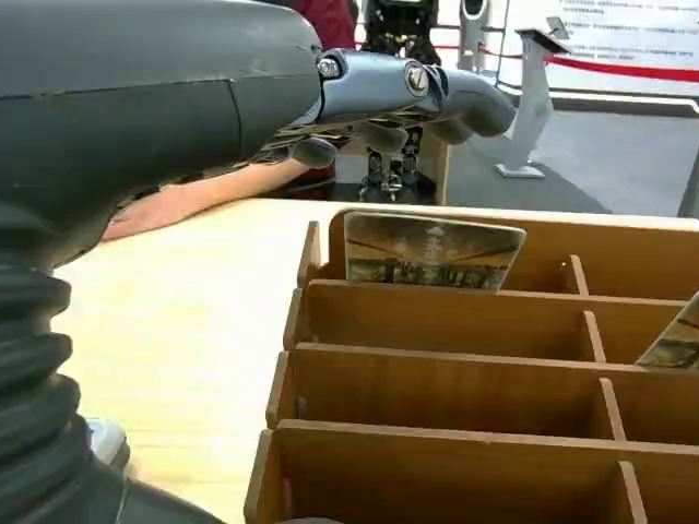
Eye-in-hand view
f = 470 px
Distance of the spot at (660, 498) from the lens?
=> 13.0 cm
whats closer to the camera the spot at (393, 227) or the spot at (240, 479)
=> The spot at (393, 227)
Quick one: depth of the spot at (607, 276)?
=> 18.0 cm
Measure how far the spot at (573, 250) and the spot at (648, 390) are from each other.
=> 5.9 cm
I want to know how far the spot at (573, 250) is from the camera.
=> 17.8 cm
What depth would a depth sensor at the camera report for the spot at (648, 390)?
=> 14.2 cm
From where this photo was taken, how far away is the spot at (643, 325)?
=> 15.6 cm
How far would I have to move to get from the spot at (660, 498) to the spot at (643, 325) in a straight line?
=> 5.6 cm
